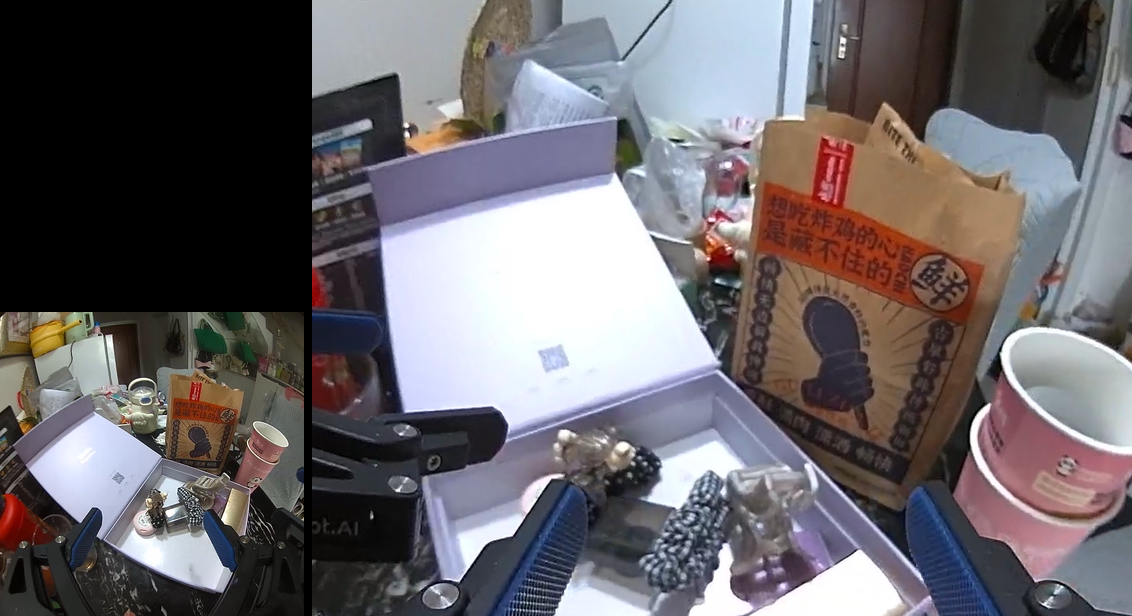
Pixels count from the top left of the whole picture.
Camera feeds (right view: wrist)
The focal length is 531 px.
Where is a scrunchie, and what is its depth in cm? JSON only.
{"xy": [684, 543], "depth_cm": 27.6}
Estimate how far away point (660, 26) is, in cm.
88.8
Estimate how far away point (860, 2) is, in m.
3.123
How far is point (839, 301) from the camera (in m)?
0.316
